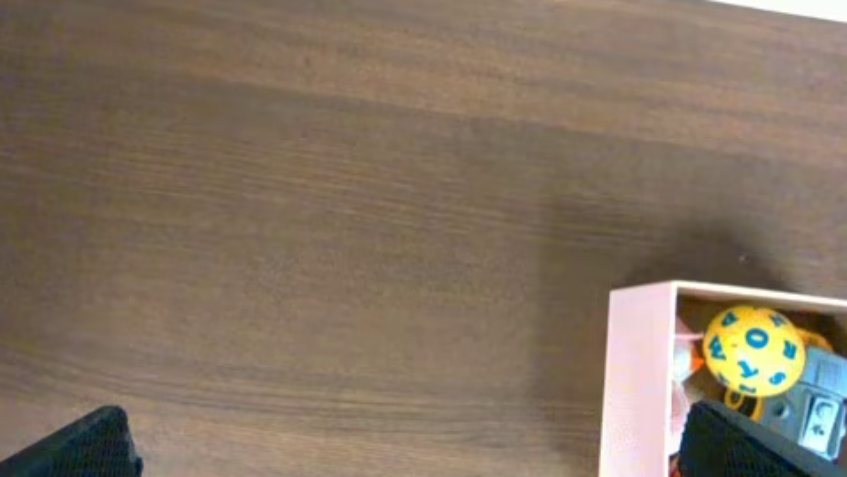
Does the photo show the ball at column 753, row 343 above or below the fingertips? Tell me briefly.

In the photo, the ball at column 753, row 343 is above the fingertips.

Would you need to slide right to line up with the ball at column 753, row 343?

Yes

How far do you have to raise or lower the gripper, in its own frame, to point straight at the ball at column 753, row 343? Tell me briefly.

Shift 0.172 m down.

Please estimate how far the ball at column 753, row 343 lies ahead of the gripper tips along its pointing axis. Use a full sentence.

The gripper's remaining advance to be level with the ball at column 753, row 343 is 0.253 m.

